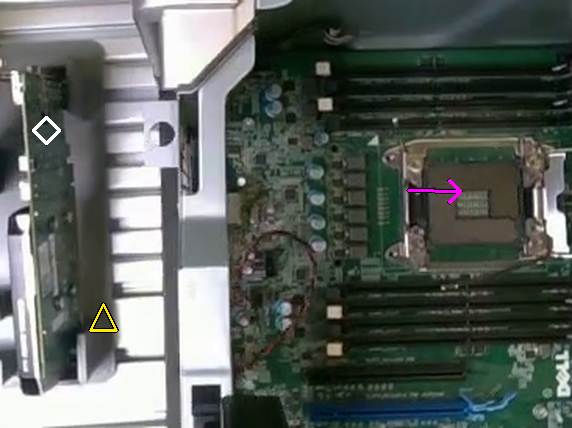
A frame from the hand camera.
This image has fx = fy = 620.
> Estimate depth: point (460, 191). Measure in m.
0.374m
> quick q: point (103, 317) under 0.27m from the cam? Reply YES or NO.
NO
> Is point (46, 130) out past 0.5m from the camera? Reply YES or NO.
NO
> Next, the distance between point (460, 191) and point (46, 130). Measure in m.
0.236m
